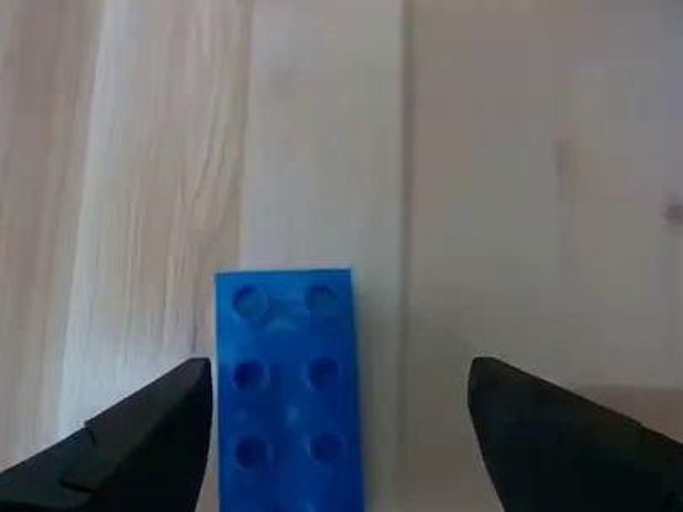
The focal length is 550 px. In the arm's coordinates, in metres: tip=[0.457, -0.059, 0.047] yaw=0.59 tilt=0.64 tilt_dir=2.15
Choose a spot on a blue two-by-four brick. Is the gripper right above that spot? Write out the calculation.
Blue two-by-four brick: at (287, 416)
Going straight down, the gripper lands at: (333, 396)
Error right in the image: about -0.011 m
Error up in the image: about -0.004 m
Image right, in the arm's axes = (cos(yaw), sin(yaw)) = (cos(0.59), sin(0.59)) = (0.831, 0.556)
Image up, in the arm's axes = (-sin(yaw), cos(yaw)) = (-0.556, 0.831)
Move = error right * image right + error up * image up = -0.011 * (0.831, 0.556) + (-0.004) * (-0.556, 0.831) = (-0.007, -0.009) m
Target = tip + move = (0.457, -0.059) + (-0.007, -0.009) = (0.450, -0.068) m
Distance to move = sqrt((-0.007)^2 + (-0.009)^2) = 0.011 m
Lined up (within 0.02 m)? 0.011 < 0.02, so yes
